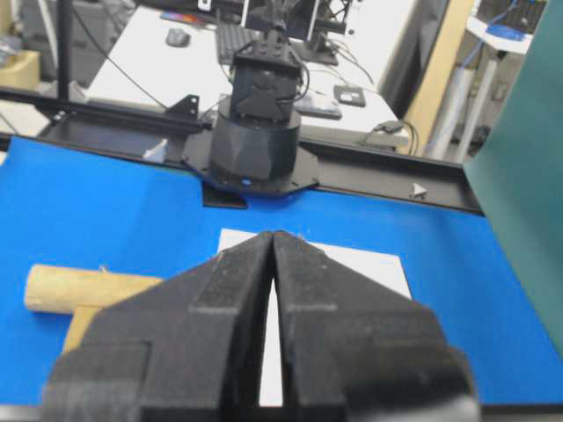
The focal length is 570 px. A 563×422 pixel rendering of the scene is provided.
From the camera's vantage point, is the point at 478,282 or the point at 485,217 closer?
the point at 478,282

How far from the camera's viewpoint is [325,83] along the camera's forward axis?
1217 mm

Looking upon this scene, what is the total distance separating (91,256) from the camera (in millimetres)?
583

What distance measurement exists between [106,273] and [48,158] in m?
0.295

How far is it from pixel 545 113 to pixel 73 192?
1.815 feet

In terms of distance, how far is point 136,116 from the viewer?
88.4 centimetres

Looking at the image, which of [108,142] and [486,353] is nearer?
[486,353]

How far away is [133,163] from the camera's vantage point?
76.9 cm

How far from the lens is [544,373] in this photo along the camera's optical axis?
543 mm

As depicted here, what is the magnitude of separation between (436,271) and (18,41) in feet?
7.977

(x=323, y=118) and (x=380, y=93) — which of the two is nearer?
(x=323, y=118)

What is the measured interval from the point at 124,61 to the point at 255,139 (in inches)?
21.99

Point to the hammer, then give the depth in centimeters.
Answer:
[75,288], 49.5 centimeters

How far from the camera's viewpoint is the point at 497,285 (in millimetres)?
657

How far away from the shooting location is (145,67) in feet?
3.660

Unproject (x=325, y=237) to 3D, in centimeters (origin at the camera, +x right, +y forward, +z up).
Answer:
(5.8, 68.6, -2.2)

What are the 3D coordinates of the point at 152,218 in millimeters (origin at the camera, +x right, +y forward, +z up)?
(-145, 660, 1)

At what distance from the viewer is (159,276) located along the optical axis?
573 millimetres
